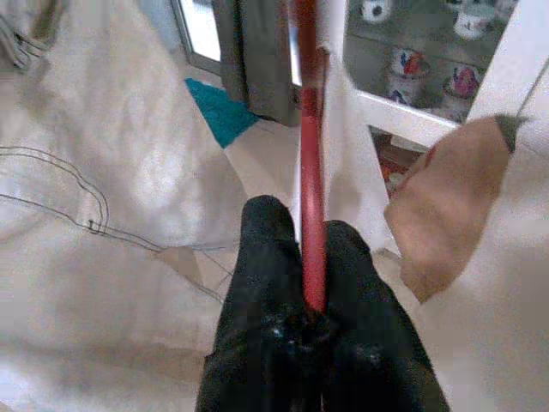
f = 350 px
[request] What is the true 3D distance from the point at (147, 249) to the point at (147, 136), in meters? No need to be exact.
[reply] Approximately 0.12 m
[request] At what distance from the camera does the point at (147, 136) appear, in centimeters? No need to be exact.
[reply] Approximately 35 cm
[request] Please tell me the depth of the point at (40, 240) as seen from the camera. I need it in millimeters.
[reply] Approximately 250 mm
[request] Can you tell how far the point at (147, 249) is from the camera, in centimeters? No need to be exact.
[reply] Approximately 36 cm
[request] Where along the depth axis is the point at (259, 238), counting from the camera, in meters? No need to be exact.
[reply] Approximately 0.08 m
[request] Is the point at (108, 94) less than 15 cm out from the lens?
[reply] Nope
